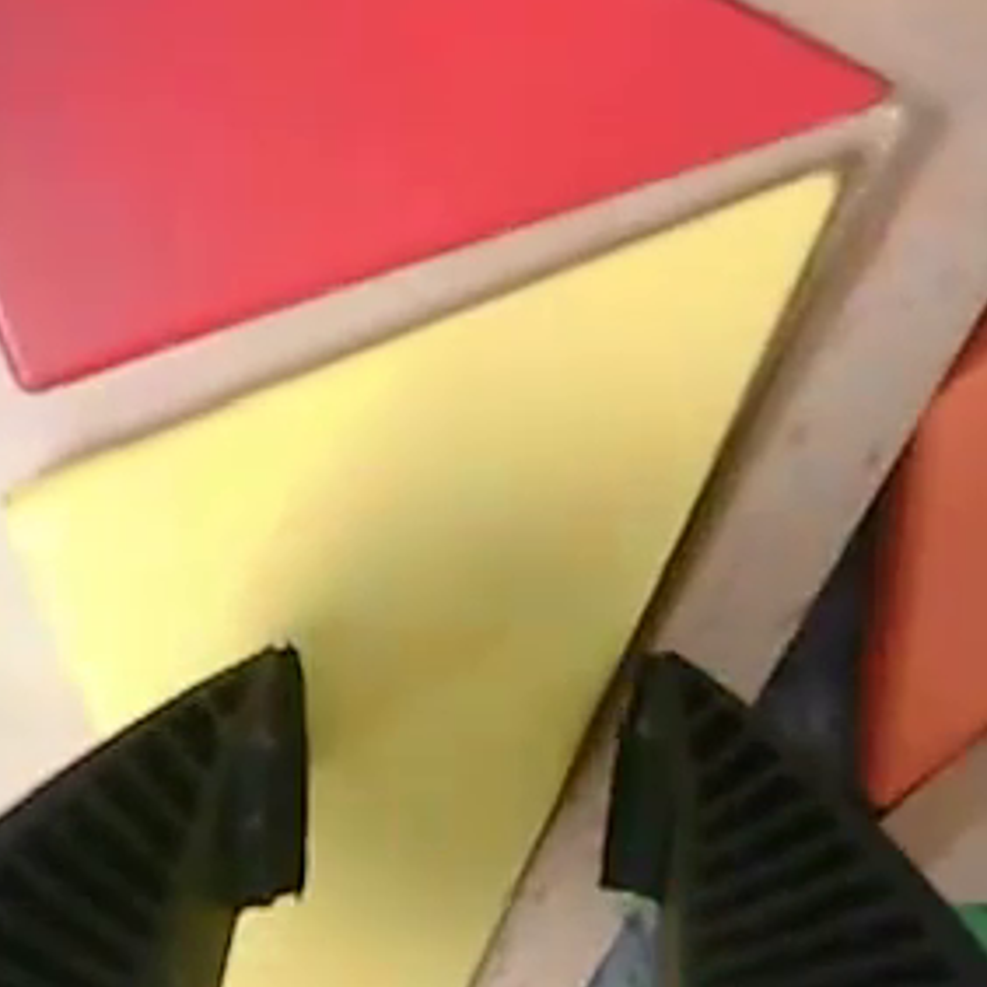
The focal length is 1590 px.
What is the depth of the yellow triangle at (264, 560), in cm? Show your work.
Real size ~ 4.6 cm
Opposite edges: (63, 466), (593, 713)
Size in the image = sqrt((593 - 63)**2 + (713 - 466)**2) = 585 px
Depth = focal length * real size / size in the image = 1590 * 4.6 / 585 = 12.5 cm
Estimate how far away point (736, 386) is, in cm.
12.0
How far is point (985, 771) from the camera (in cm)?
12.9
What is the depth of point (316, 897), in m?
0.132
